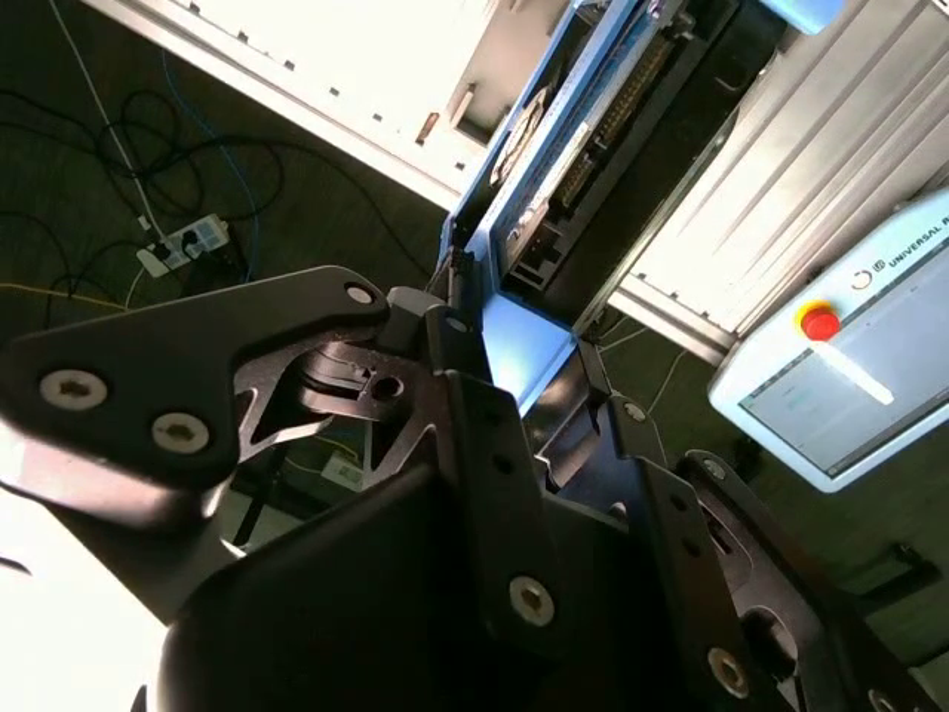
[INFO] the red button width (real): 3cm.
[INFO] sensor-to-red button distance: 52cm.
